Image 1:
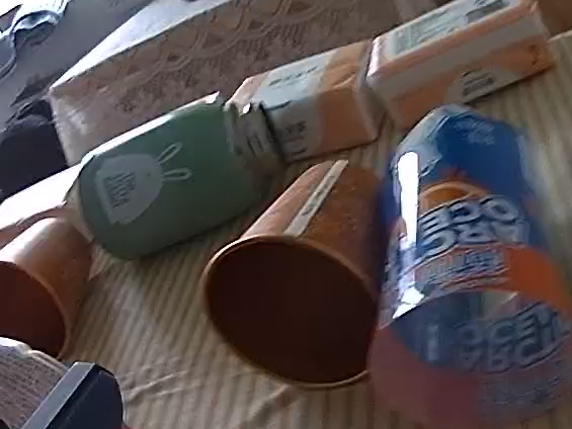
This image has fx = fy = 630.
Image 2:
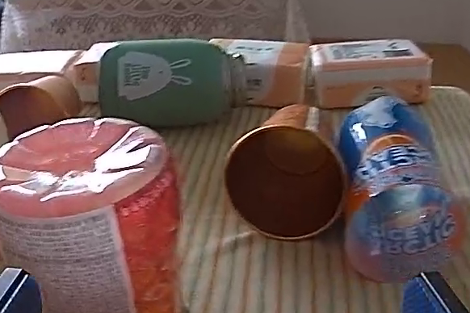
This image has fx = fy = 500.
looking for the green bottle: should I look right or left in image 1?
left
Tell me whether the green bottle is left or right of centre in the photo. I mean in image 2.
left
